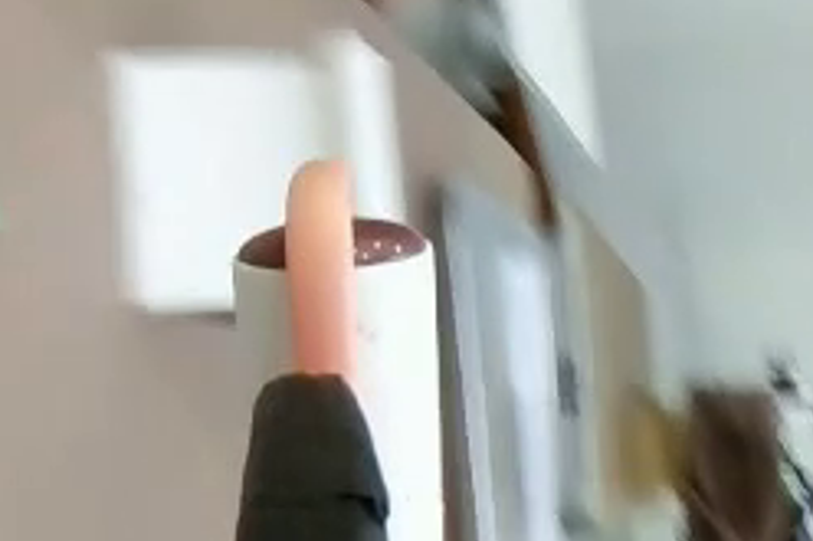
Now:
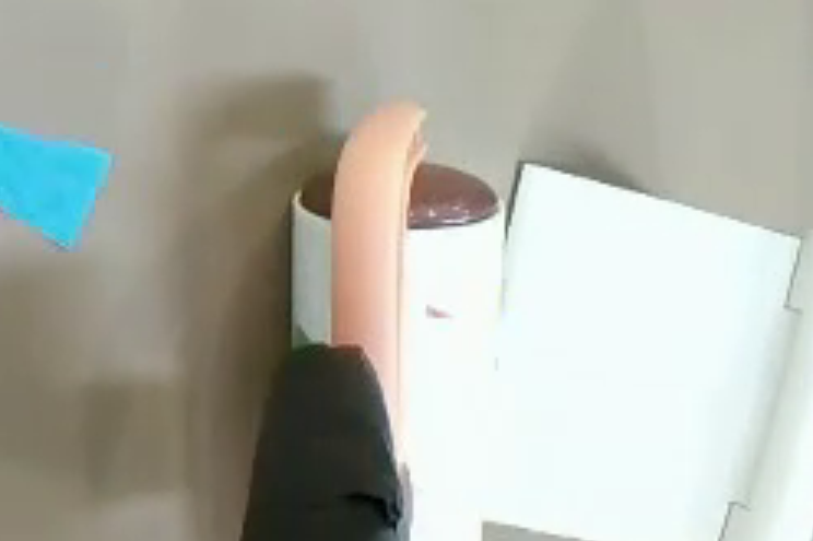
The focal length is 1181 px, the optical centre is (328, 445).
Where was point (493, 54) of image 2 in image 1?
out of view
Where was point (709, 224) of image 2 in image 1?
[257, 58]
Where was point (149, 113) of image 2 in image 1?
out of view
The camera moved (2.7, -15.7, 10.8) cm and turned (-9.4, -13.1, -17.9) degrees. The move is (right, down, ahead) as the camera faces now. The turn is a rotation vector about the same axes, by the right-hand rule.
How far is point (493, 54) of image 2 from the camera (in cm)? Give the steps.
Same point in image 1: out of view, so can't triangulate
Depth ≈ 29.3 cm
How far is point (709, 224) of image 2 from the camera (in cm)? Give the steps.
Same point in image 1: (257, 58)
Lens distortion: too large to triangulate
Depth ≈ 32.4 cm
